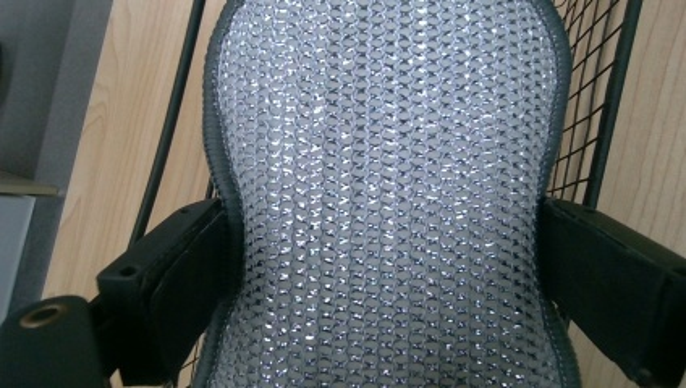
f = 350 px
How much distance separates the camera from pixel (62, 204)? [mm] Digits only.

1191

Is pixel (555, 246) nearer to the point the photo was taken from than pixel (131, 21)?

yes

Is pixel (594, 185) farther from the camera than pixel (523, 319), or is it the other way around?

pixel (594, 185)

